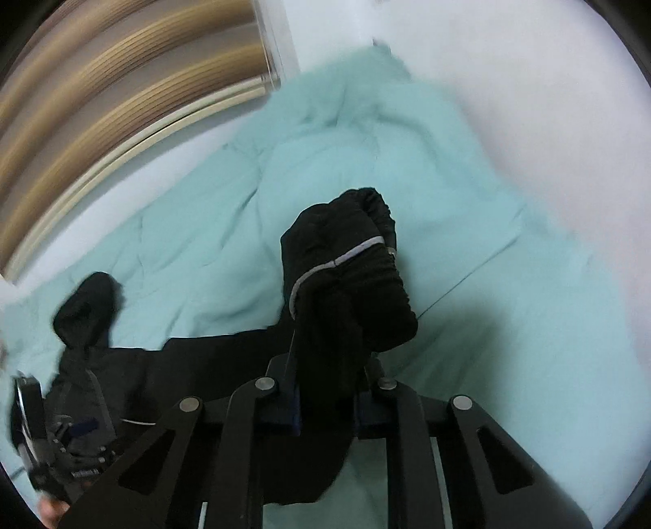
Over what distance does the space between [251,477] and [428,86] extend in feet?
1.746

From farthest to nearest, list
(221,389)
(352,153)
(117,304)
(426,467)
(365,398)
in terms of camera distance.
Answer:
1. (117,304)
2. (352,153)
3. (221,389)
4. (365,398)
5. (426,467)

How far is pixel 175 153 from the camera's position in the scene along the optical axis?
0.616 metres

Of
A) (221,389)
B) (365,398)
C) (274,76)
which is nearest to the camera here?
(365,398)

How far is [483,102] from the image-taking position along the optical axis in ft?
0.965

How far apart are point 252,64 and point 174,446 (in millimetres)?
835

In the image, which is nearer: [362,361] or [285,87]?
[362,361]

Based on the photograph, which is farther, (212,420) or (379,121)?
(379,121)

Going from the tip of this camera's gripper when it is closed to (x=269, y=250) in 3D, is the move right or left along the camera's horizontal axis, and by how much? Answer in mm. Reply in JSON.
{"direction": "left", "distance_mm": 76}

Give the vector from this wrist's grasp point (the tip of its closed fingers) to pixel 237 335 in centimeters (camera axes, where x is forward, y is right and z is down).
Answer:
(18.3, -11.6, 4.9)

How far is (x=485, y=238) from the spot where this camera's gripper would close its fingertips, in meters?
0.179

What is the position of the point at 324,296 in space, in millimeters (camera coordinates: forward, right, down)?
(101, 0, 10)

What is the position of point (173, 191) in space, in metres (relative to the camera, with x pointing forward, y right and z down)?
(0.575, -0.411, -0.218)

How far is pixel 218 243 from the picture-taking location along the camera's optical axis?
433mm

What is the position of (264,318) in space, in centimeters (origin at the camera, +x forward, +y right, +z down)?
(32.0, -7.8, 6.2)

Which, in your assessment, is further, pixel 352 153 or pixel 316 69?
pixel 316 69

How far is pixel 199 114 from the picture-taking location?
561mm

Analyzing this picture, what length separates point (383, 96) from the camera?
0.355 metres

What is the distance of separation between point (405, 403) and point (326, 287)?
5.5 cm

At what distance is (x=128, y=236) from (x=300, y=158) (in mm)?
541

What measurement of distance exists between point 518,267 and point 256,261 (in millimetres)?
318

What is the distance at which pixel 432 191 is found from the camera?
24.1 centimetres

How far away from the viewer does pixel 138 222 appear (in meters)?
0.559

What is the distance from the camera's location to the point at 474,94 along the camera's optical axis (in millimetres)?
301

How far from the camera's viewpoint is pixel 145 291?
1.480ft

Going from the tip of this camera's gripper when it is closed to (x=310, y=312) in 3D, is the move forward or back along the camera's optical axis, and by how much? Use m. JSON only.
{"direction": "back", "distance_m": 0.029}

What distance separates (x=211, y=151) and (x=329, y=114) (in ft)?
1.420
